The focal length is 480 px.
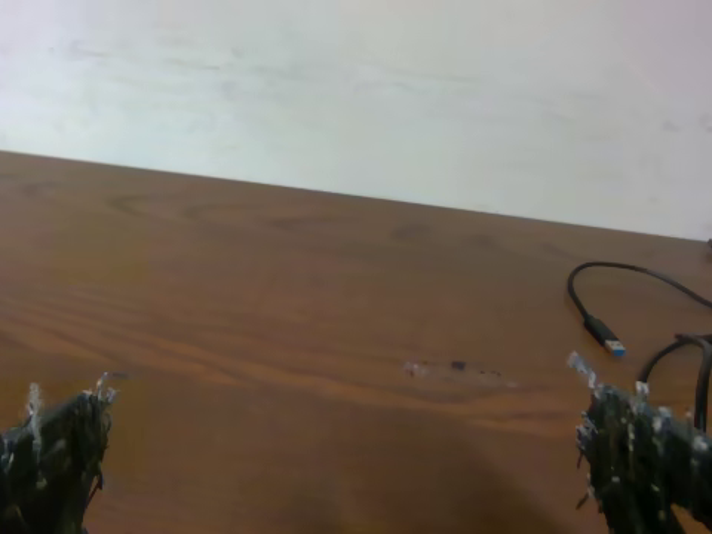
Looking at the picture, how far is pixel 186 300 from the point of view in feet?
1.33

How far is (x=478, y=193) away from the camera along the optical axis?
60.8 cm

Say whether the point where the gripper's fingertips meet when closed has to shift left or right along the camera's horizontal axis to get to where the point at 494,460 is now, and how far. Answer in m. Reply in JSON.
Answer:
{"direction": "right", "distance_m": 0.089}

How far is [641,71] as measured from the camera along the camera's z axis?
1.714ft

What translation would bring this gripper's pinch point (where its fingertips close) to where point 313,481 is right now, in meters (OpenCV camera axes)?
(-0.020, 0.088, 0.178)

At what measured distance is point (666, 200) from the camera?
58.8 centimetres

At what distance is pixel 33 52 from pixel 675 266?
0.80 metres

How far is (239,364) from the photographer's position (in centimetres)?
34.7

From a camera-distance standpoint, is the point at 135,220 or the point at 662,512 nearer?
the point at 662,512

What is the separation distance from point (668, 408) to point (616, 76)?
35.7cm

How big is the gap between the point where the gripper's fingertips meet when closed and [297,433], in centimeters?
21.9

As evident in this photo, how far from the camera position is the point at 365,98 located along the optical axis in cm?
56.5

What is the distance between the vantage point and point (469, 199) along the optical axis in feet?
2.02

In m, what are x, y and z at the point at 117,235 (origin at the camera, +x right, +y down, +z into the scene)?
(-0.246, -0.033, 0.485)

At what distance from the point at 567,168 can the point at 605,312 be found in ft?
0.67

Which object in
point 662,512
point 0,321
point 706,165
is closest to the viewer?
point 662,512

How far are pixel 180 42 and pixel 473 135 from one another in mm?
363

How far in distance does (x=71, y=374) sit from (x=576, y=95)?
1.827ft

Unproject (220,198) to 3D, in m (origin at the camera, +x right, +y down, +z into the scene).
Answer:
(-0.167, -0.085, 0.582)

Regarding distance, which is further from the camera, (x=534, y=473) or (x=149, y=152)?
(x=149, y=152)

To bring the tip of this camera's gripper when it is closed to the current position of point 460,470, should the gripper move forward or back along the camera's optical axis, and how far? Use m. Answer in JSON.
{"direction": "forward", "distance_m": 0.195}

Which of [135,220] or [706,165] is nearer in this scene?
[135,220]

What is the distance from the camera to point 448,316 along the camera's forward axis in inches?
16.58

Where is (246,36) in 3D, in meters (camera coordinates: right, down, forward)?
(-0.125, -0.264, 0.542)

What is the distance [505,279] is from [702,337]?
172 millimetres

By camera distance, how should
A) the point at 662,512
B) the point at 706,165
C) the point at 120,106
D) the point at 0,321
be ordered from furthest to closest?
1. the point at 120,106
2. the point at 706,165
3. the point at 0,321
4. the point at 662,512

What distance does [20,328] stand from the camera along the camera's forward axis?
1.156ft
